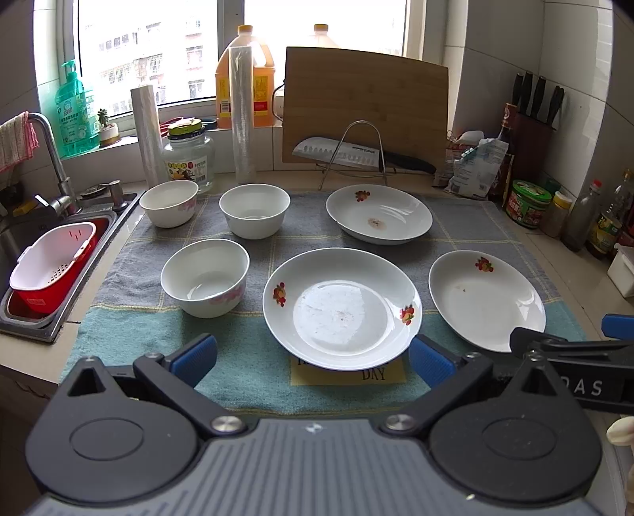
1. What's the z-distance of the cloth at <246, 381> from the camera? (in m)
Estimated at 0.272 m.
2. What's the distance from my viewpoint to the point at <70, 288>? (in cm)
Depth: 35.2 cm.
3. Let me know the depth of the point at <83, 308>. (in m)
Looks like 0.321 m.
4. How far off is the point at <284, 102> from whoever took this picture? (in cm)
It's 51.2 cm away.
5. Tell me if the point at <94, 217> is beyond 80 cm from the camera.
No.
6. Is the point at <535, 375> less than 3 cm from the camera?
No.
